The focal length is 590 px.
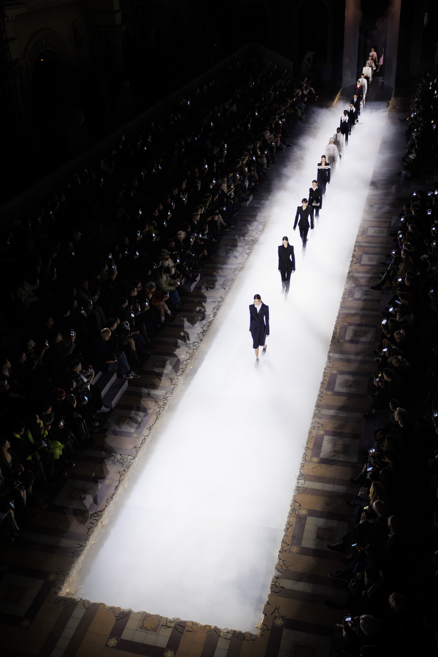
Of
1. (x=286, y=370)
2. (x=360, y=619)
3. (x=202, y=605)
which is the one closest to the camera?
(x=360, y=619)

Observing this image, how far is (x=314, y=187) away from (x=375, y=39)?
22.0 m

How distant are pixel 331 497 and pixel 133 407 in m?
3.63

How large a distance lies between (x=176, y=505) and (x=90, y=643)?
6.76ft

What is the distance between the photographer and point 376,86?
3042cm

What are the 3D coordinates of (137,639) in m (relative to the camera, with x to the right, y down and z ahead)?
(-0.92, 3.48, 6.63)

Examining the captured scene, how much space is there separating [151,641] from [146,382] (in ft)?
15.2

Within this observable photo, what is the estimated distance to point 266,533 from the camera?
764 centimetres

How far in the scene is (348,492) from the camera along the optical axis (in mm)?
8055

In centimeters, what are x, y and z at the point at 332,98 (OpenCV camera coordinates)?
(554, -1125, 2892)

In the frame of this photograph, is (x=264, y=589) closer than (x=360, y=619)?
No

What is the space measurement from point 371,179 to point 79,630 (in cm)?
1566

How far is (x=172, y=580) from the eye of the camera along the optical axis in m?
7.18

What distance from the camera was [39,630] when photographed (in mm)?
6766

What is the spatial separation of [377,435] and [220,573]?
2615 mm

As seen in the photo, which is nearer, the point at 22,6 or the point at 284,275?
the point at 284,275

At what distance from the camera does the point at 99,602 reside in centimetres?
704

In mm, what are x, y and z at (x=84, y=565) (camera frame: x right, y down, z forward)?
(-1703, 2998, 7469)

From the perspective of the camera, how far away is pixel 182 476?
8547 mm

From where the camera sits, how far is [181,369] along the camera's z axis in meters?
10.7

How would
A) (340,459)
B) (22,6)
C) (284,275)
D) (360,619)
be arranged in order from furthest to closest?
(22,6) > (284,275) > (340,459) > (360,619)

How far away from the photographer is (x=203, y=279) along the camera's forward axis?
44.8 feet

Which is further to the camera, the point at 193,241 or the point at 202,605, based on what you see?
the point at 193,241
